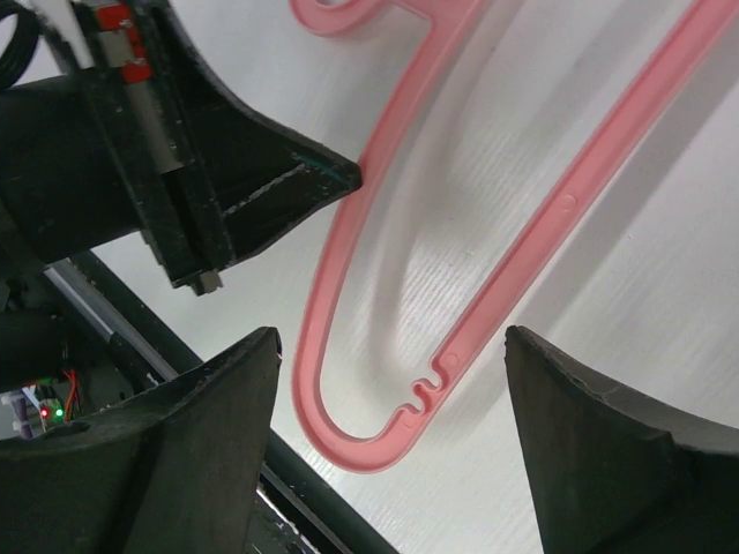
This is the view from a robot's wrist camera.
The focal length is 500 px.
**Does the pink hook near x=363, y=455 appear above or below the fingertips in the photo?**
below

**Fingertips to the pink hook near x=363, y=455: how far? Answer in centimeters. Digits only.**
16.5

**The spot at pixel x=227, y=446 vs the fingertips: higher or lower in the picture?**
lower

